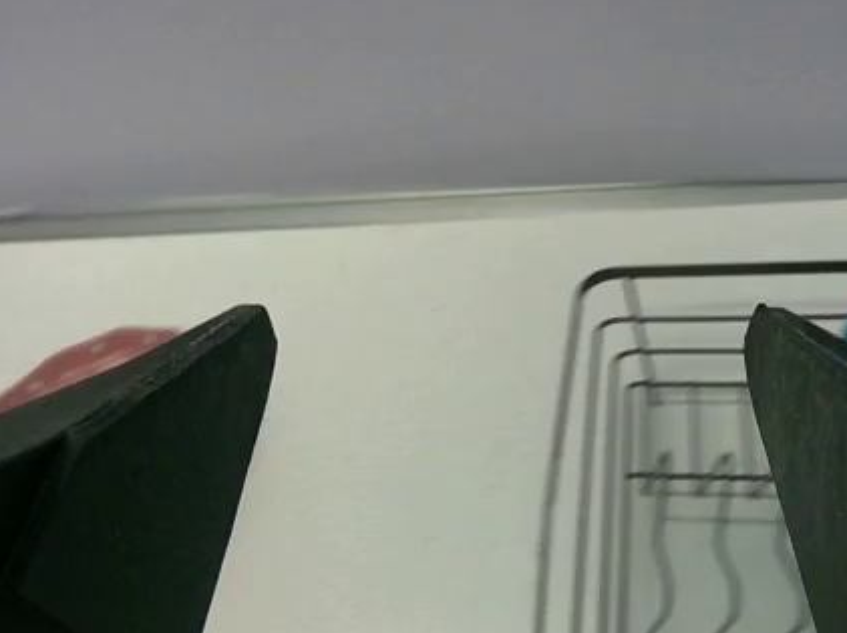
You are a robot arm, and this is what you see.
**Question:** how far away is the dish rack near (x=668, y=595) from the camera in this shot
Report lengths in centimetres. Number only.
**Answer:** 43.4

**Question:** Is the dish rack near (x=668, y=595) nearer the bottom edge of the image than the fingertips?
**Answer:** yes

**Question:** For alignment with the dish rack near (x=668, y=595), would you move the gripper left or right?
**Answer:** right

